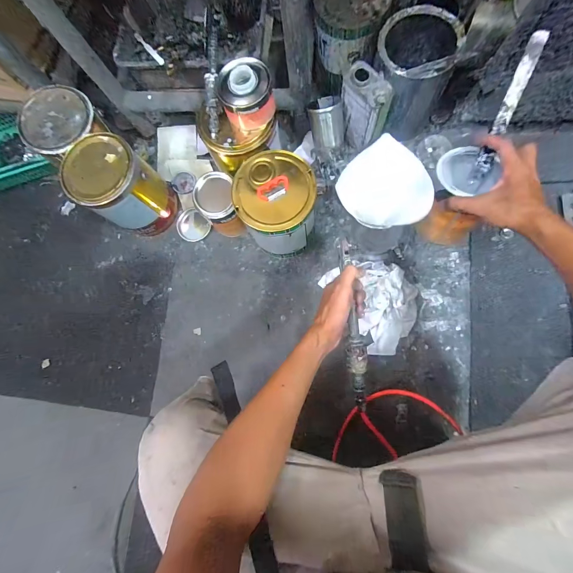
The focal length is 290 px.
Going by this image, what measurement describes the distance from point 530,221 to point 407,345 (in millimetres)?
375

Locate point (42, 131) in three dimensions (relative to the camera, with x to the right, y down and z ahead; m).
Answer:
(-0.513, -0.326, 0.617)

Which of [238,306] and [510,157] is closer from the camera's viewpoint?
[510,157]

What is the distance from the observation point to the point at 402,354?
0.674 m

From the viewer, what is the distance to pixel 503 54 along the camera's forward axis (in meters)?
0.542

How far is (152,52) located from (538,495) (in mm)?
926

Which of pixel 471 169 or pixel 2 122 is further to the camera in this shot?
pixel 2 122

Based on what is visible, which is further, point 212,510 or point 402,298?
point 402,298

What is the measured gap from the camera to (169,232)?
78.8 cm

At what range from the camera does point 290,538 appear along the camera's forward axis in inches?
13.11

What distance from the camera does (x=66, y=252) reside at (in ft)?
2.610

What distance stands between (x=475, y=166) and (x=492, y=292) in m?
0.331

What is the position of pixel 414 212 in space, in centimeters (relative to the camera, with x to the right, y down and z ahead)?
(15.6, -9.1, 35.8)

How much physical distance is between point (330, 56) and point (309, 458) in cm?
79.9

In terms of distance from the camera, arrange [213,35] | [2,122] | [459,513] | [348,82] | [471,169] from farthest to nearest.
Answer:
[2,122] > [348,82] > [213,35] > [471,169] > [459,513]

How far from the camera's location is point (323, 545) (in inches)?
12.96

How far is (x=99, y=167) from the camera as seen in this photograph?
0.600 m

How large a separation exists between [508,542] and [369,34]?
84.7 centimetres

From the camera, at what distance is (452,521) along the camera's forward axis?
320 mm

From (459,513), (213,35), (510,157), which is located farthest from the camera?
(213,35)

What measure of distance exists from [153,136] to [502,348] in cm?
101.7

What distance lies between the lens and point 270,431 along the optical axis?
12.56 inches

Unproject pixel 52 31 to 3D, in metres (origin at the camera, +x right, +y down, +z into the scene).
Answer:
(-0.421, -0.460, 0.528)
